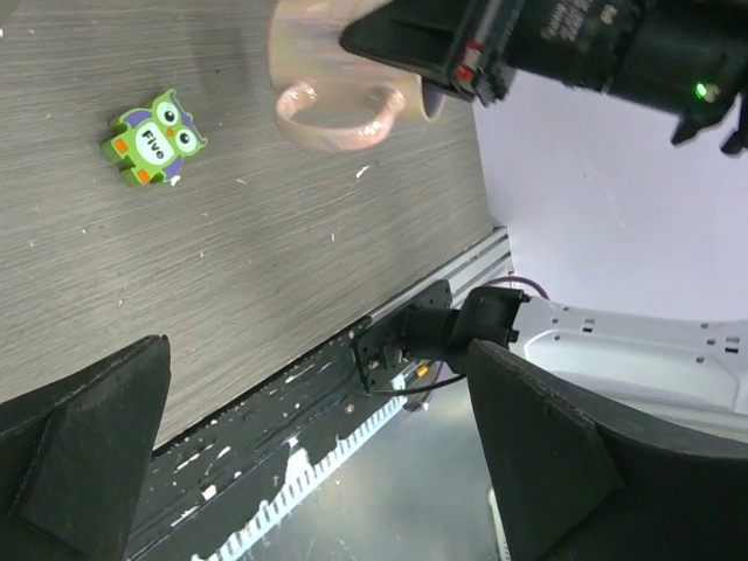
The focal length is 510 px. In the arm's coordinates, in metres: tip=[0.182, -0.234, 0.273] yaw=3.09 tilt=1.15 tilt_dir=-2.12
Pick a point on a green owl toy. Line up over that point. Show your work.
Green owl toy: at (152, 145)
Going straight down, the gripper lands at: (32, 325)
Gap right in the picture ~ 0.067 m
Gap up in the picture ~ 0.130 m
Picture right, in the arm's axes = (cos(yaw), sin(yaw)) = (cos(3.09), sin(3.09)) = (-0.999, 0.052)
Picture up, in the arm's axes = (-sin(yaw), cos(yaw)) = (-0.052, -0.999)
Move = gap right * picture right + gap up * picture up = 0.067 * (-0.999, 0.052) + 0.130 * (-0.052, -0.999) = (-0.074, -0.126) m
New position = tip + move = (0.182, -0.234) + (-0.074, -0.126) = (0.108, -0.360) m
Length of the move = sqrt((-0.074)**2 + (-0.126)**2) = 0.146 m
Lined up to begin with (within 0.02 m)? 0.146 >= 0.02, so no
